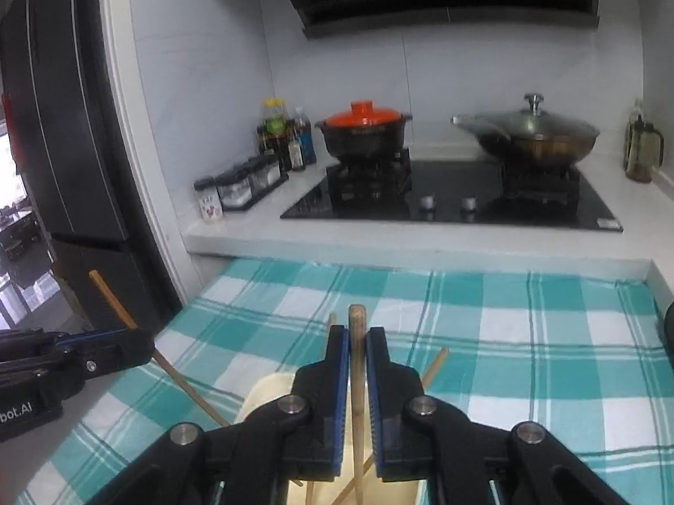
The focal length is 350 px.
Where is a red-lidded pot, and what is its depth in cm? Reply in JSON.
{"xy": [365, 133], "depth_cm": 76.3}
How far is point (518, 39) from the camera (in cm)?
80.1
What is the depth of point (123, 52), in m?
0.539
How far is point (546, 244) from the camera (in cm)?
54.1
